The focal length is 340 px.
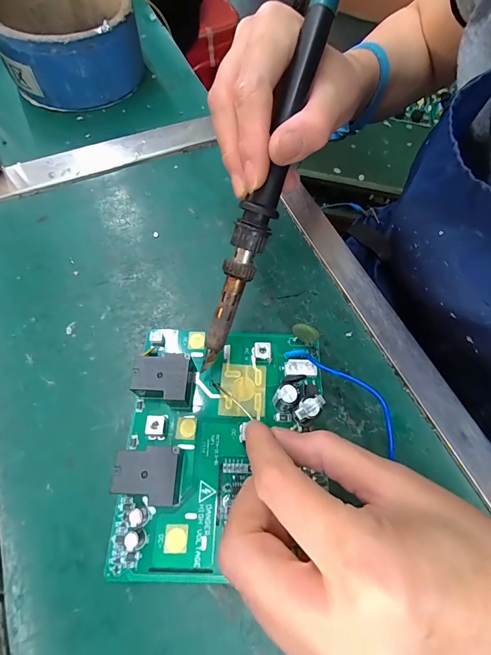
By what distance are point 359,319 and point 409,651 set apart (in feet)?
0.558

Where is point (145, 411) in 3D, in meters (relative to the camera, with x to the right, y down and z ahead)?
(-0.059, 0.048, 0.210)

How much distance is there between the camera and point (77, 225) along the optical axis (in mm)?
260

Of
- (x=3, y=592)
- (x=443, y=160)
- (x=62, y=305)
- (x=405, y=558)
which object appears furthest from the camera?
(x=62, y=305)

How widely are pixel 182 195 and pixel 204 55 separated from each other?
37.54 inches

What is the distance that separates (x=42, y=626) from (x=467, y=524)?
19.2cm

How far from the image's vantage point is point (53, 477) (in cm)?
19.9

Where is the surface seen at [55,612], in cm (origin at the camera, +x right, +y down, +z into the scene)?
(-9.0, 13.2, 17.9)

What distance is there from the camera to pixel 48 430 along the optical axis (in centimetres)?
20.7

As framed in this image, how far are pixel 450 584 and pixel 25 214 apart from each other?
32.1 centimetres

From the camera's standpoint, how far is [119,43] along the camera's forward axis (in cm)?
26.9

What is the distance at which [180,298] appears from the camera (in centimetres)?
24.2

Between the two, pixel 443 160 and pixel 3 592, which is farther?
pixel 3 592

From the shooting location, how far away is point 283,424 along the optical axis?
20.9 centimetres

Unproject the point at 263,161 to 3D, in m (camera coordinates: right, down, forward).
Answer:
(0.009, -0.082, 0.156)

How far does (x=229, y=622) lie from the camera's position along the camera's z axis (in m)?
0.179

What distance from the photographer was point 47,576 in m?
0.184

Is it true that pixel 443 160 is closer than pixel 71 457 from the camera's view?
Yes

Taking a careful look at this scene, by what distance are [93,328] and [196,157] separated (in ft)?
0.573

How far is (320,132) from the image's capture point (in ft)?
0.504

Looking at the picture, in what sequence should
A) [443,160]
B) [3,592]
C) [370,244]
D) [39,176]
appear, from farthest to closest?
[370,244] → [39,176] → [3,592] → [443,160]

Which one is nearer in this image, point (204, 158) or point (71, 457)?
point (71, 457)

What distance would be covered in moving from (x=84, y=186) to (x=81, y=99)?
3.62 inches
